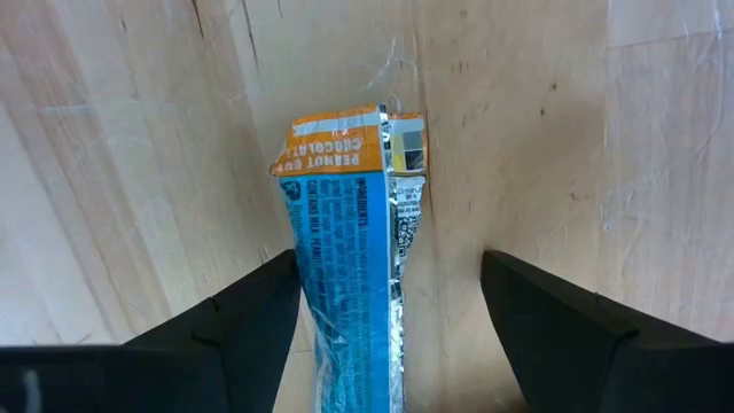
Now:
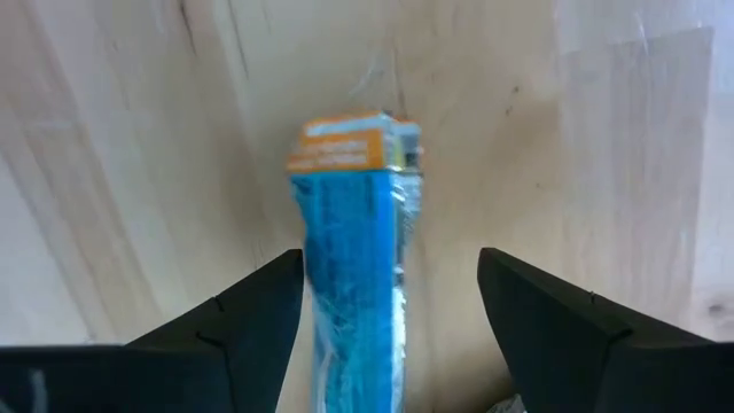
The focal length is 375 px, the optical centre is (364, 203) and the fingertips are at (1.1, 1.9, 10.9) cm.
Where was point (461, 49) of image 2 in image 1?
[494, 36]
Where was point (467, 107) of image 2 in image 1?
[496, 104]
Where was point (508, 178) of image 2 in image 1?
[539, 185]
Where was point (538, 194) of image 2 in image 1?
[572, 205]
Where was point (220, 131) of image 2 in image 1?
[227, 121]
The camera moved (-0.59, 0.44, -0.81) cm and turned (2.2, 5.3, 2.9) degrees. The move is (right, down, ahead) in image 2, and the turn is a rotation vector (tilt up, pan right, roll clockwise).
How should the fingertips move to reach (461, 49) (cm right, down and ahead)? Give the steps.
Match in image 1: (494, 36)
Lens distortion: small
With the camera's turn undone = (494, 36) rotated by (-2.2, -5.3, -2.9) degrees = (447, 52)
Disparity in x = 447 - 461 = -14 px
Pixels from centre = 447 - 364 = 83 px
Depth = (focal length · move right - pixels from centre · move ahead) / disparity = (375 · (-0.59) - 83 · (-0.81)) / (-14) = (-221.25 - (-67.23)) / (-14) = -154.02 / (-14) = 11.0 cm
Right of the camera = (x - centre x) · depth / focal length = (461 - 364) · 11.0 / 375 = 2.8 cm
Down from the camera = (y - centre y) · depth / focal length = (49 - 203) · 11.0 / 375 = -4.5 cm
From the fingertips = (right, down, depth) - fingertips = (2.8, -4.5, 11.0) - (1.1, 1.9, 10.9) = (1.7, -6.4, 0.1) cm
Between the fingers? no
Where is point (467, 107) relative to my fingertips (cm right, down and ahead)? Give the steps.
Match in image 1: (496, 104)
Lens distortion: small
With the camera's turn undone = (496, 104) rotated by (-2.2, -5.3, -2.9) degrees = (453, 116)
Disparity in x = 453 - 467 = -14 px
Pixels from centre = 453 - 364 = 89 px
Depth = (focal length · move right - pixels from centre · move ahead) / disparity = (375 · (-0.59) - 89 · (-0.81)) / (-14) = (-221.25 - (-72.09)) / (-14) = -149.16 / (-14) = 10.7 cm
Right of the camera = (x - centre x) · depth / focal length = (467 - 364) · 10.7 / 375 = 2.9 cm
Down from the camera = (y - centre y) · depth / focal length = (107 - 203) · 10.7 / 375 = -2.7 cm
From the fingertips = (right, down, depth) - fingertips = (2.9, -2.7, 10.7) - (1.1, 1.9, 10.9) = (1.8, -4.6, -0.2) cm
Between the fingers? no
